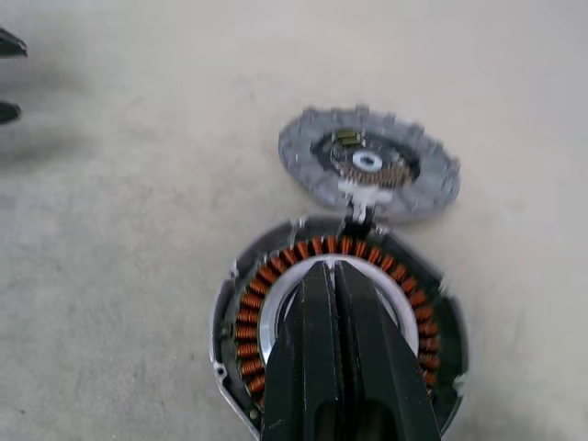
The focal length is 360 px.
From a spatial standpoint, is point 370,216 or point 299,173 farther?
point 299,173

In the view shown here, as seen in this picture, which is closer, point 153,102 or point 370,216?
point 370,216

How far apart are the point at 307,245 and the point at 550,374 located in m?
0.107

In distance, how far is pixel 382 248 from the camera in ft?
0.375

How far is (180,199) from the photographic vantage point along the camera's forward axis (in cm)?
15.7

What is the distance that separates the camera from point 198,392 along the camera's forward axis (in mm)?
117

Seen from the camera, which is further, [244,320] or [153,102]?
[153,102]

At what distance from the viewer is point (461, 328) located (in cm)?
10.9

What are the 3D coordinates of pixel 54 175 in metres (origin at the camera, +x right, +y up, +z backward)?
(-0.099, 0.020, -0.153)

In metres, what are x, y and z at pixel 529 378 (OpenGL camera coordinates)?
(0.089, -0.058, -0.132)

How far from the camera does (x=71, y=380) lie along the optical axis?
113 mm

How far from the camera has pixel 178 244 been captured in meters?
0.143

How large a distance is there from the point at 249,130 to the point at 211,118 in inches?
0.83

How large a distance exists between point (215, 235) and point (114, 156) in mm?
63

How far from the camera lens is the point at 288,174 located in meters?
0.172

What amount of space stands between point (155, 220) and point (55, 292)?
43 millimetres

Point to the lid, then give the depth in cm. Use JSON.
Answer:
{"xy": [368, 165], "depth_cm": 16.5}

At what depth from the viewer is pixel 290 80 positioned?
0.214m
